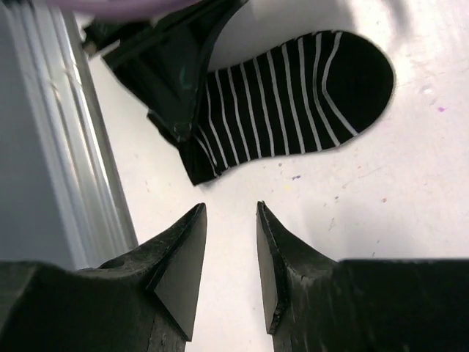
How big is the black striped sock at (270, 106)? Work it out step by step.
Physical size: about 15.6 cm
Edge pixels: (193, 133), (390, 67)
Apparent size = sqrt((390 - 193)^2 + (133 - 67)^2) = 208 px
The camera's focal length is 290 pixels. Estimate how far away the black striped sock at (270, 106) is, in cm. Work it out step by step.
Depth = focal length * physical size / apparent size = 290 * 15.6 / 208 = 21.8 cm
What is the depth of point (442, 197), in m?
0.184
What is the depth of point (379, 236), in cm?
20.2
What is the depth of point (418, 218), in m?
0.191
